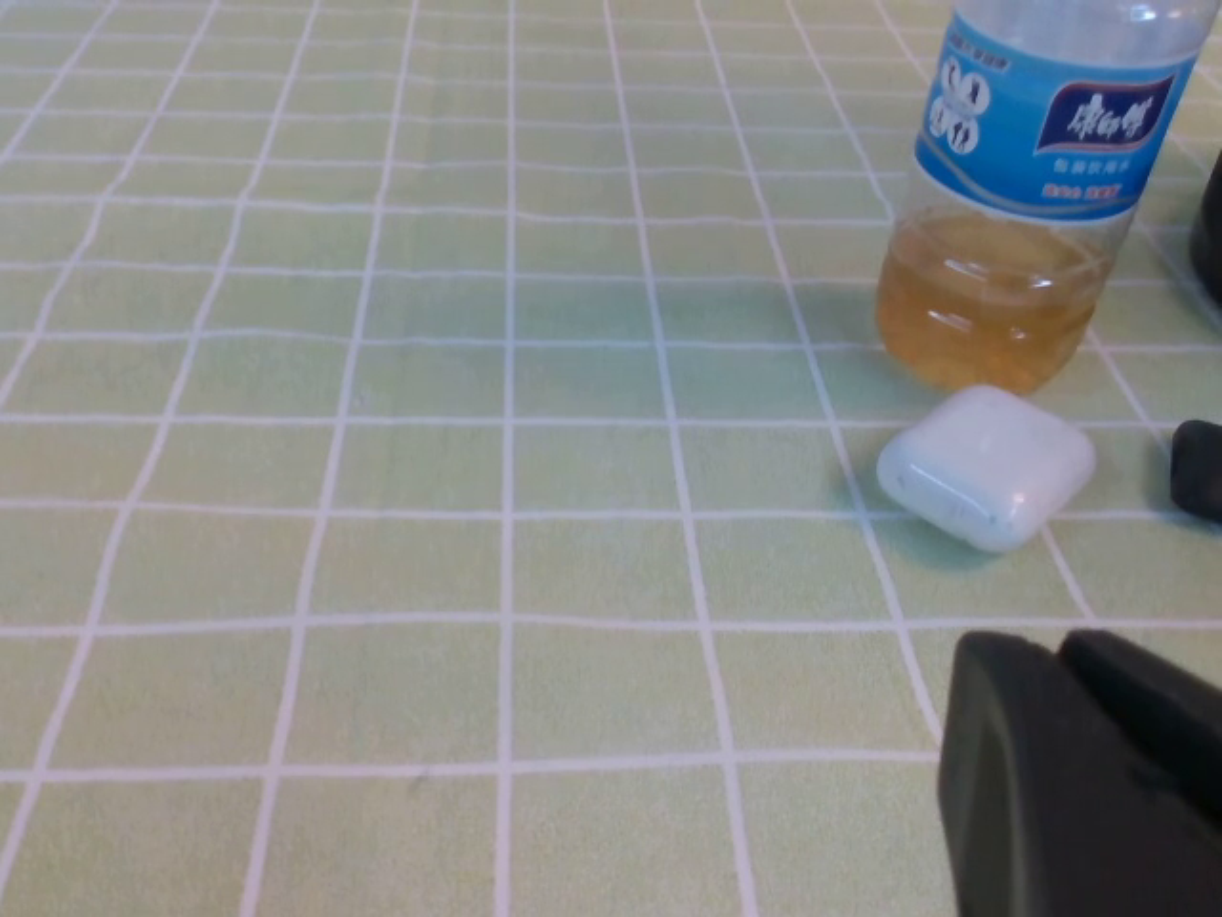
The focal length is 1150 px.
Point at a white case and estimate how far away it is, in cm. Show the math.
Position in the image: (988, 465)
Opposite edges: (914, 426), (1061, 507)
Apparent span = sqrt((1061 - 914)**2 + (507 - 426)**2) = 168 px
Physical span ~ 4.1 cm
Depth = focal length * physical span / apparent span = 1150 * 4.1 / 168 = 28.1 cm
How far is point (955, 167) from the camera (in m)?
0.31
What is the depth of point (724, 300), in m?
0.38
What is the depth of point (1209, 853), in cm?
7.3
